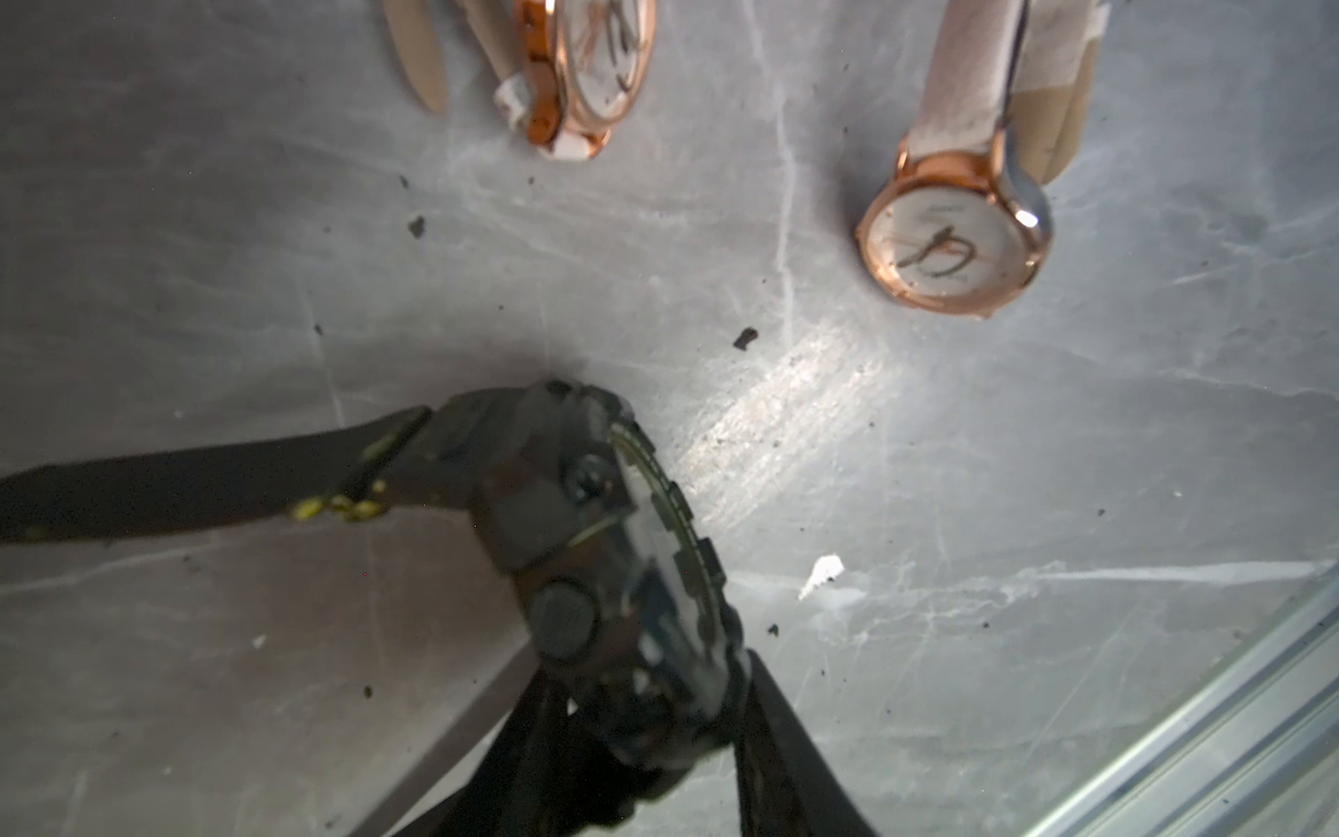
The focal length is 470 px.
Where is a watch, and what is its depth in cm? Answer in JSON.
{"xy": [583, 39], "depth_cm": 7.4}
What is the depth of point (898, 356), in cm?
10.8
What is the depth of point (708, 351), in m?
0.101
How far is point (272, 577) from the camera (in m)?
0.097
